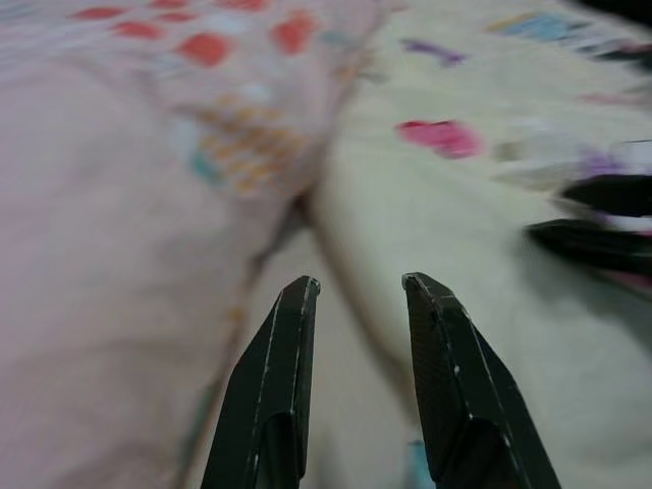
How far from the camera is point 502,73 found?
0.534 meters

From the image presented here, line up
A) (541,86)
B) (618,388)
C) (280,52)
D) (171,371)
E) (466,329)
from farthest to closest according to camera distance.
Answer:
(541,86) > (280,52) > (618,388) > (171,371) > (466,329)

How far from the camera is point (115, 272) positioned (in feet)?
0.527

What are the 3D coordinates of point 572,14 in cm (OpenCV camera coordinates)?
(44.3, -41.9, 75.6)

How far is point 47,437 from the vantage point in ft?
0.403

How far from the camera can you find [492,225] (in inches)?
10.82

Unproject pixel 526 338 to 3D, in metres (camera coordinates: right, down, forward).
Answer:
(0.103, 0.049, 0.216)

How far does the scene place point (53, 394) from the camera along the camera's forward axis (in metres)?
0.129

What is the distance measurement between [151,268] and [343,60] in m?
0.265

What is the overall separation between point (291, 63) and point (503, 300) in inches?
7.89

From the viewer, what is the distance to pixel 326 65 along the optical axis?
1.015 ft

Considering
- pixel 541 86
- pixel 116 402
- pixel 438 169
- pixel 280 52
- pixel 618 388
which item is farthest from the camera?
pixel 541 86

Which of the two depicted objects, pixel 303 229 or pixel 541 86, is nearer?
pixel 303 229

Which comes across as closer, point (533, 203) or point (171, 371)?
point (171, 371)

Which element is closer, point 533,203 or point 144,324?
point 144,324

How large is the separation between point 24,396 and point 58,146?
10.4 cm

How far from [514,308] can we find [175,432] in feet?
0.584

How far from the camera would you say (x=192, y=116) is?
218mm

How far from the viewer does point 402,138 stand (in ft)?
1.195

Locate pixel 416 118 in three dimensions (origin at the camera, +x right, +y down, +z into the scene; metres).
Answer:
(0.084, -0.121, 0.400)

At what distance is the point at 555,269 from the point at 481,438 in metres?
0.212

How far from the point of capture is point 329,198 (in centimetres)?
30.4

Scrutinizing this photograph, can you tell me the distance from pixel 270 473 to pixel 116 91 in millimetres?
196
